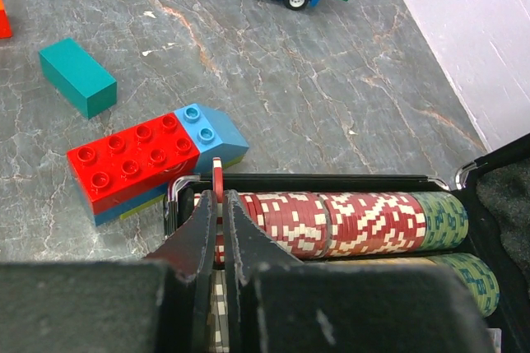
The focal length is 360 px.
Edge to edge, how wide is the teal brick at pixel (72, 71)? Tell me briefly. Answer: Maybe 33 mm.
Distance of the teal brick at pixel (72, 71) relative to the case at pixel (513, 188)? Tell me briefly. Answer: Looks like 300 mm.
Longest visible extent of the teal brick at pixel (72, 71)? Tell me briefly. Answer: My estimate is 55 mm.
